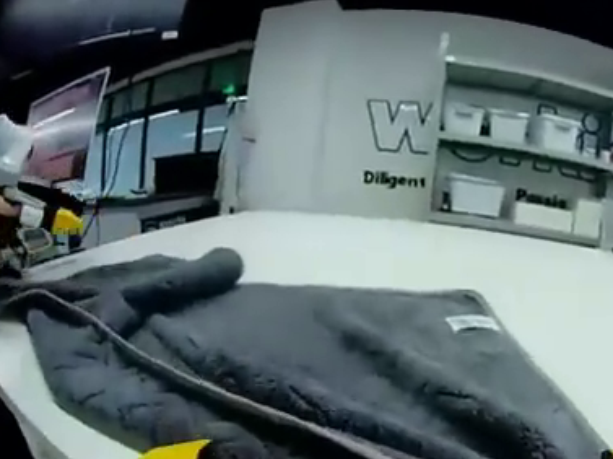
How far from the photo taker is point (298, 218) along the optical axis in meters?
1.164

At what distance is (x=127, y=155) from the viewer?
4.432 m

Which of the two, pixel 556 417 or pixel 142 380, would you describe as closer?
pixel 556 417

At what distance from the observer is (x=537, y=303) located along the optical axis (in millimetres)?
368

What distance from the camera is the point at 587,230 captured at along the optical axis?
191.2 centimetres

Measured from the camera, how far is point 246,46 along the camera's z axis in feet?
11.918

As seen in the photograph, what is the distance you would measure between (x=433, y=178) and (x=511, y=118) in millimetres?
741

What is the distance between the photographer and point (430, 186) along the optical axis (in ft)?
7.016

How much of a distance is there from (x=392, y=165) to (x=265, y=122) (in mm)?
1171

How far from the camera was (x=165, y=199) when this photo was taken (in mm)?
2515

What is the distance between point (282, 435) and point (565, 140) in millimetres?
2485

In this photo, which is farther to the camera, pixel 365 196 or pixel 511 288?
pixel 365 196

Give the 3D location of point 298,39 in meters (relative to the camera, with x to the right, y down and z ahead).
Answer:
(-0.186, -1.745, 2.845)

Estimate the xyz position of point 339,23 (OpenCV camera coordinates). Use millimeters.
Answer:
(157, -1901, 2764)

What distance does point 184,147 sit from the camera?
4073 mm

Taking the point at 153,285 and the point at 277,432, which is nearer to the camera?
the point at 277,432

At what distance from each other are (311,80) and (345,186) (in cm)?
101.1

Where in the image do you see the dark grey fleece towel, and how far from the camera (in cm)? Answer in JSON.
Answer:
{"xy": [334, 378], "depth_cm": 20.3}
